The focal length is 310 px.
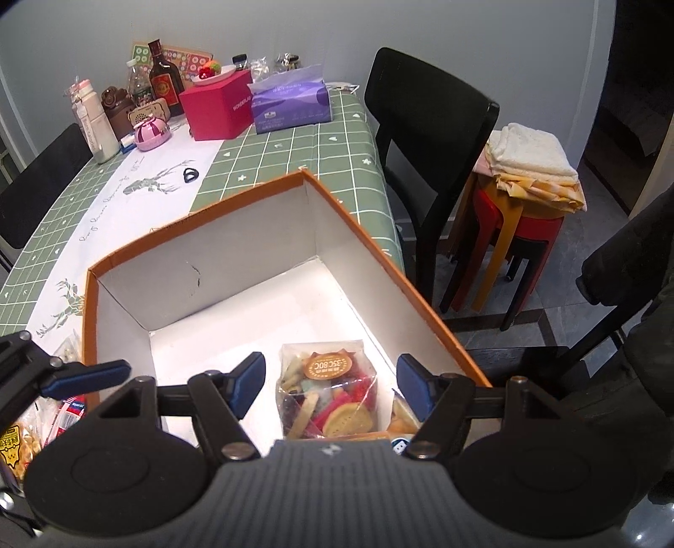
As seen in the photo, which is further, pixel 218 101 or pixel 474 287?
pixel 474 287

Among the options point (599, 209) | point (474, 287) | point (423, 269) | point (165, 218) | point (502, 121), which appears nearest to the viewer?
point (165, 218)

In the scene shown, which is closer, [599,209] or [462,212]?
[462,212]

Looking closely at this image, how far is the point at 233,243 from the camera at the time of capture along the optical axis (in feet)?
0.911

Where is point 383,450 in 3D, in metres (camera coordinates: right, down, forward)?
(0.010, 0.033, 0.056)

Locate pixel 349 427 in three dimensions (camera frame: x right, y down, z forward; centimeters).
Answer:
(1.0, 9.1, 18.6)

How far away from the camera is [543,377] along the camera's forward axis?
53.3cm

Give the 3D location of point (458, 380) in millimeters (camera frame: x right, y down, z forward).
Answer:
(39, 30, 91)

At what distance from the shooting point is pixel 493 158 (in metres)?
0.661

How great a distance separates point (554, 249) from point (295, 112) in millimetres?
1367

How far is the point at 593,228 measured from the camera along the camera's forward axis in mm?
1321

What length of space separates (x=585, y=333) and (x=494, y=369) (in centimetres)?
84.4

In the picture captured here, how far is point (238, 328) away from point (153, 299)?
0.090m

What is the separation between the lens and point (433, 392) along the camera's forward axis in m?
0.095

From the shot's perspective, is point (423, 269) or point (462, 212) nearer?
point (423, 269)

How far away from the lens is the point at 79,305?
346 millimetres

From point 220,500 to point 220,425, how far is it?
0.086 ft

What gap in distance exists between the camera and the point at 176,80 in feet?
2.220

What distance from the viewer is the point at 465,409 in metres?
0.073

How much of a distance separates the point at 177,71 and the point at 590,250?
191.4cm

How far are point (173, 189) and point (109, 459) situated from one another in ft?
1.760

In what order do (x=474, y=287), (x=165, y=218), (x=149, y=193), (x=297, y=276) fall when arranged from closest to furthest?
(x=297, y=276)
(x=165, y=218)
(x=149, y=193)
(x=474, y=287)

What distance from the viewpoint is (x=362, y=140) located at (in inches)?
20.18
